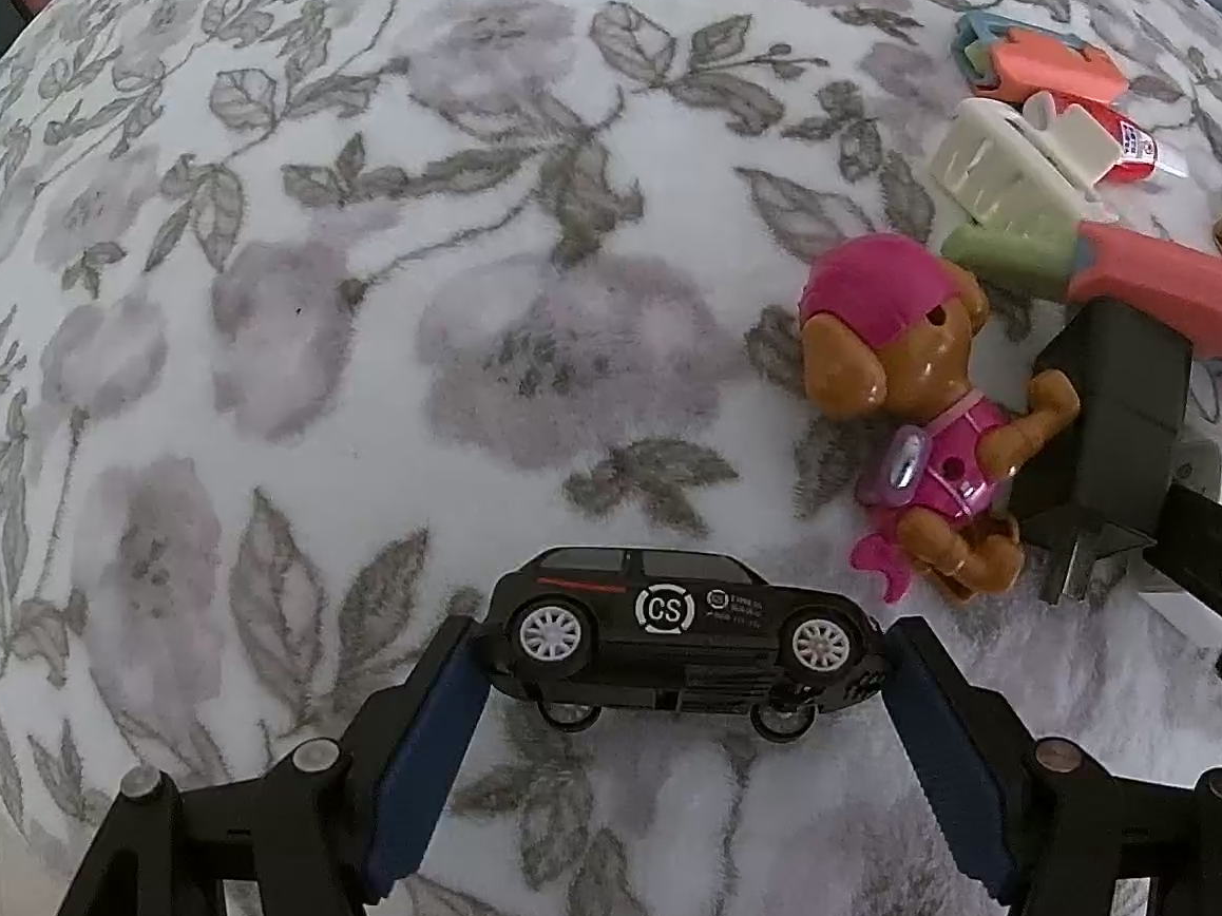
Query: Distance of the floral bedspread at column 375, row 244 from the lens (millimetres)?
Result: 155 mm
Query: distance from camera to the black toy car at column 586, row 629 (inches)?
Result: 3.9 in
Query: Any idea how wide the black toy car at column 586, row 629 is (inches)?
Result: 1.1 in
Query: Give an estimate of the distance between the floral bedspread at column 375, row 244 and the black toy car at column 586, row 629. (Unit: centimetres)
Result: 12.2 cm
